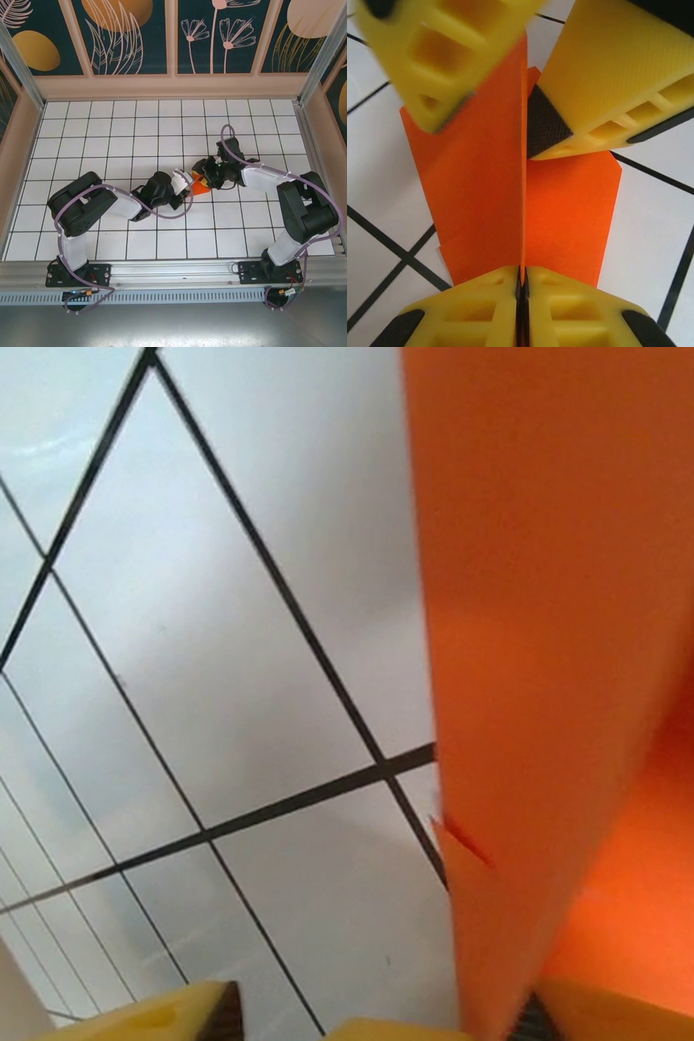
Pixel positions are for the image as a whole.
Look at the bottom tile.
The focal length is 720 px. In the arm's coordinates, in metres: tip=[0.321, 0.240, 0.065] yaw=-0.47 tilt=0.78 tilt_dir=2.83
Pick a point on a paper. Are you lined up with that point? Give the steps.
Paper: at (633, 632)
Spot straight below the gripper: (572, 834)
Offset right in the image ≈ 0.003 m
Offset up in the image ≈ 0.038 m
Image right, in the arm's axes = (cos(yaw), sin(yaw)) = (cos(-0.47), sin(-0.47)) = (0.892, -0.453)
Image up, in the arm's axes = (-sin(yaw), cos(yaw)) = (0.453, 0.892)
Move = offset right · image right + offset up · image up = 0.003 · (0.892, -0.453) + 0.038 · (0.453, 0.892) = (0.020, 0.033) m
New position = tip + move = (0.321, 0.240) + (0.020, 0.033) = (0.341, 0.273) m
Distance to move = √(0.020² + 0.033²) = 0.039 m
Lined up (within 0.02 m)? 0.039 ≥ 0.02, so no
